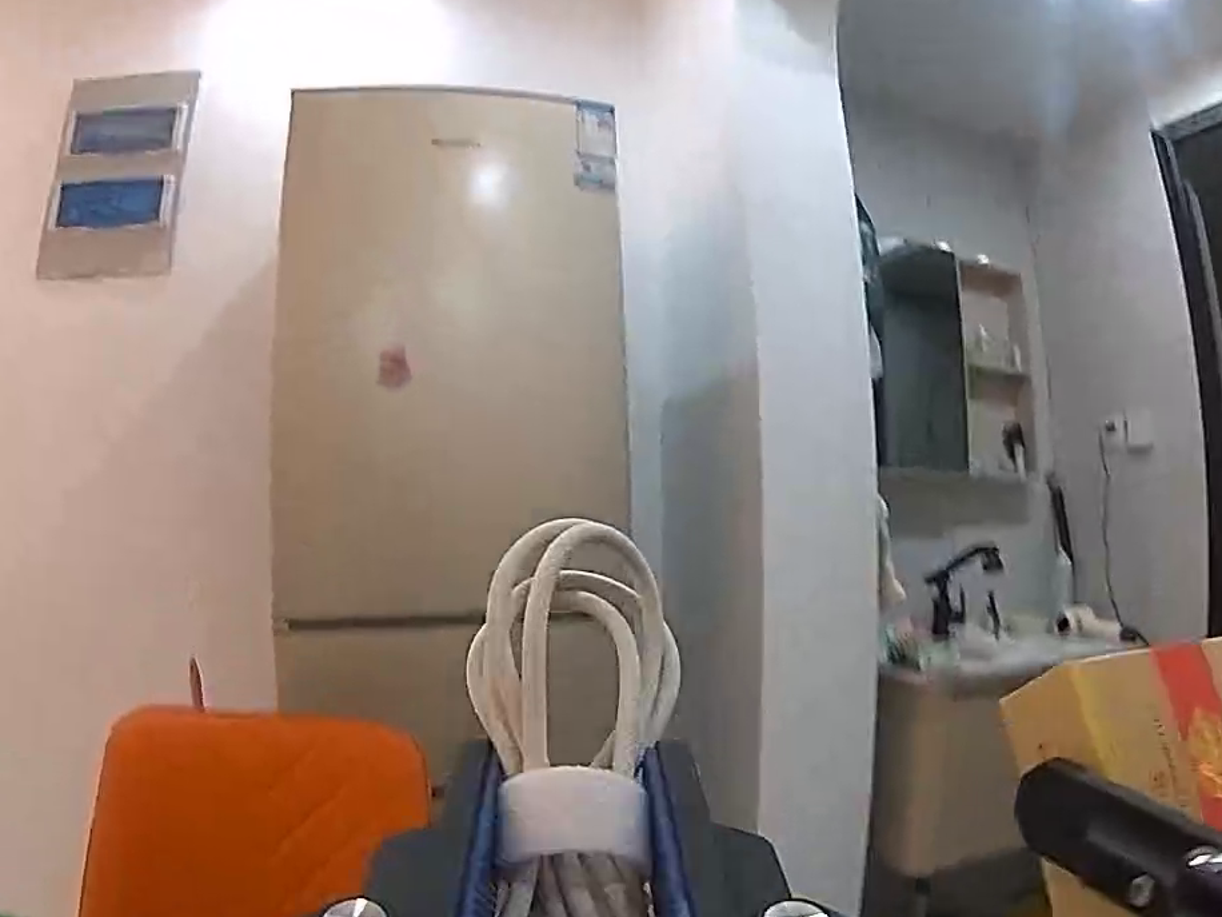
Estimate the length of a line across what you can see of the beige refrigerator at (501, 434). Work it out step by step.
True size ~ 51.1 cm
Edges: (274, 434), (626, 434)
Size in the image = 626 - 274 = 352 px
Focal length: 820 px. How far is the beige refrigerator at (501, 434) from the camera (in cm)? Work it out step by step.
Depth = focal length * true size / size in the image = 820 * 51.1 / 352 = 119.0 cm
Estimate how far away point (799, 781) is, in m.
1.372
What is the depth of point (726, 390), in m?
1.476
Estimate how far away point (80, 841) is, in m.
1.455
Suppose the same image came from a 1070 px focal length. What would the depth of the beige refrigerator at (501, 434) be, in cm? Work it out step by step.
Depth = focal length * true size / size in the image = 1070 * 51.1 / 352 = 155.3 cm
